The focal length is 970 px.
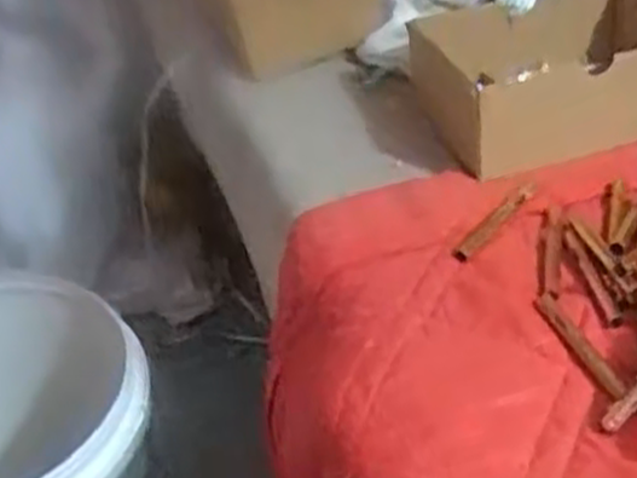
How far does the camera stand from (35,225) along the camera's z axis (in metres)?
1.270

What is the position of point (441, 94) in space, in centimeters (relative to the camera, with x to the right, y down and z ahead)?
(10.3, -11.8, 81.1)

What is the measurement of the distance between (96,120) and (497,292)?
0.699 meters

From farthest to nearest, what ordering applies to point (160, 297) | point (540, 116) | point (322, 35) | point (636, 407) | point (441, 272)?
point (160, 297)
point (322, 35)
point (540, 116)
point (441, 272)
point (636, 407)

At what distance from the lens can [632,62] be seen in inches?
26.17

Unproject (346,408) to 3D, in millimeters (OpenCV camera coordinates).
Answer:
(16, 93, 527)

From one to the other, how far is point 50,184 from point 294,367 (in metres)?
0.732

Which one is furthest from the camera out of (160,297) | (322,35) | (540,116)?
(160,297)

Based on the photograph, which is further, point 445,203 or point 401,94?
point 401,94

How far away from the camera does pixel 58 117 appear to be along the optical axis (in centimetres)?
122.7

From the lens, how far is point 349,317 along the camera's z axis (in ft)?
1.904

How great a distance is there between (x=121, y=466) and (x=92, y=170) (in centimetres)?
50.7

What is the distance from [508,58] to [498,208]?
190mm

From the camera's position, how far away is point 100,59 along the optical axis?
1.133m

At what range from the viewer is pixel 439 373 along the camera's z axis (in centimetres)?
53.6

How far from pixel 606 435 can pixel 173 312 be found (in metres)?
0.763

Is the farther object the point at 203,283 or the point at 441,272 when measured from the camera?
the point at 203,283

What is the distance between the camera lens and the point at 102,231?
1.180m

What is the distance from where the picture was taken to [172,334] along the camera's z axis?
1182mm

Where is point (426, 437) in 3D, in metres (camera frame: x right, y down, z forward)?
(0.057, 0.104, 0.501)

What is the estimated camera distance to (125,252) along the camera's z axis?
1.169 m

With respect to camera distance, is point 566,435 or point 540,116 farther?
point 540,116

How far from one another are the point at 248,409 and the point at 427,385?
1.635ft
